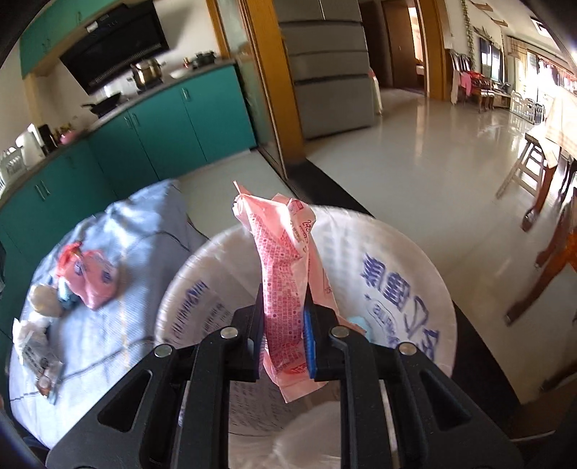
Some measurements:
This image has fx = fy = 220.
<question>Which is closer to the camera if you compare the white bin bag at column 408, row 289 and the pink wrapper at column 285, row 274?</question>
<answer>The pink wrapper.</answer>
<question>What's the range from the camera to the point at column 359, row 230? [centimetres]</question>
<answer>Approx. 25 cm.</answer>
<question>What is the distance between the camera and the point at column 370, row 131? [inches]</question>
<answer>Approx. 66 in.</answer>
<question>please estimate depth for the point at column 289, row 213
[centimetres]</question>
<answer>Approx. 10 cm.</answer>
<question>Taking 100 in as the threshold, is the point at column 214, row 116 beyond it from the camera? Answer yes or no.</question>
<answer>No.</answer>
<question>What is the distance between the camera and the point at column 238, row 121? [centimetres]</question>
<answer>Approx. 152 cm.</answer>
